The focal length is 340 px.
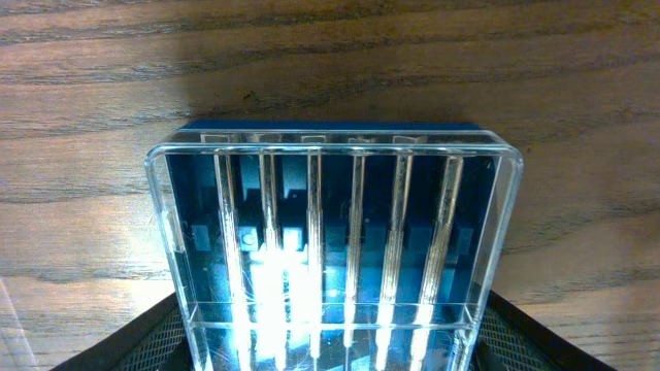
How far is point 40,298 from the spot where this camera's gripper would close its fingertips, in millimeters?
84

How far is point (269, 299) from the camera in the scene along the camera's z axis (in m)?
0.072

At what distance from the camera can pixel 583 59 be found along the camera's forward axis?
0.069 m

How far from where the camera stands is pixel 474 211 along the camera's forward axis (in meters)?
0.064

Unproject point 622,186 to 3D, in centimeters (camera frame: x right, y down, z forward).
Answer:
(7.2, 0.0, 8.1)

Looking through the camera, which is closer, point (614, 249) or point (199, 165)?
point (199, 165)

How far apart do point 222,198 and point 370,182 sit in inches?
1.10

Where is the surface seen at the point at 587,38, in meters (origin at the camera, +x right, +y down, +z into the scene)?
(0.053, -0.030, 0.067)

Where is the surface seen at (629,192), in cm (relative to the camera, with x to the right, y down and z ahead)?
(7.5, 0.2, 8.2)

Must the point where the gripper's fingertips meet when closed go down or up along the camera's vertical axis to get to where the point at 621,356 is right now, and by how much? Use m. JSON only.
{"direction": "down", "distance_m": 0.021}

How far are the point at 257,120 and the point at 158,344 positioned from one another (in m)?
0.051

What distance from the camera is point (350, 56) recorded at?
0.069 m

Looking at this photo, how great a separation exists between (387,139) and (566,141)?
0.153 feet

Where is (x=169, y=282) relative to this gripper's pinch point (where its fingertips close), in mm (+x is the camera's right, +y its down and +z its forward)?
(-45, -7, 0)

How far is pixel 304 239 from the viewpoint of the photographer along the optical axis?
2.59 inches

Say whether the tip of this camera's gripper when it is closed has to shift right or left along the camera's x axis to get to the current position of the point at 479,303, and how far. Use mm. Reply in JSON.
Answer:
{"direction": "right", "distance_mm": 33}

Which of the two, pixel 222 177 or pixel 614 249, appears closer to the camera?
pixel 222 177

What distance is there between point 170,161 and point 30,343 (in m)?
0.097

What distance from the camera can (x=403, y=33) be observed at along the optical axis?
0.067 meters

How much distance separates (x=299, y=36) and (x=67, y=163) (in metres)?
0.063

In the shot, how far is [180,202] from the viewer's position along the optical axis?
64 mm

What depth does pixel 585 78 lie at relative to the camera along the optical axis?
0.231 ft

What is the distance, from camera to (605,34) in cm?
6.7

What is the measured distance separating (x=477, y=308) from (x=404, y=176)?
3.6 centimetres
